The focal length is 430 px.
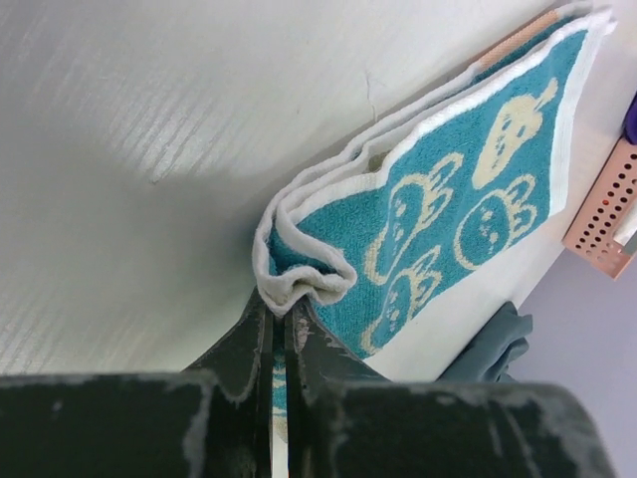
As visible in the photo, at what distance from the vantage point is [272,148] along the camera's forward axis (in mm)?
126

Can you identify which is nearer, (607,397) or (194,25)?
(194,25)

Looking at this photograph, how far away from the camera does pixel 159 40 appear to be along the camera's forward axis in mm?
86

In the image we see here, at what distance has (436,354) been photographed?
46.6cm

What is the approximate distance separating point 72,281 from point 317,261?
0.068m

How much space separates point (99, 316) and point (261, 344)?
51 mm

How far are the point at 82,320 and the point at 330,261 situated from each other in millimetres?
72

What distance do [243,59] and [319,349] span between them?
0.070 meters

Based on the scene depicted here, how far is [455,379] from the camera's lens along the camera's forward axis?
0.552 meters

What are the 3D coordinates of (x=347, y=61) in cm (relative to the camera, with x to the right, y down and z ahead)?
(0.9, -5.3, 12.9)

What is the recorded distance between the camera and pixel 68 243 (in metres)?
0.094

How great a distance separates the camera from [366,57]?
135 mm

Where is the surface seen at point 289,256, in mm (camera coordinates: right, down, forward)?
(-9, 5, 131)

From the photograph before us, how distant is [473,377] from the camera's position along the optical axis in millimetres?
552

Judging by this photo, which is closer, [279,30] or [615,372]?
[279,30]

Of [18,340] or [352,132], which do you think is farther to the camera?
[352,132]

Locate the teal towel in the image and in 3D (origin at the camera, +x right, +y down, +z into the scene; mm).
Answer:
(455,189), at (62, -23, 202)

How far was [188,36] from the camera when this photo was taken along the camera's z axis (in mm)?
90
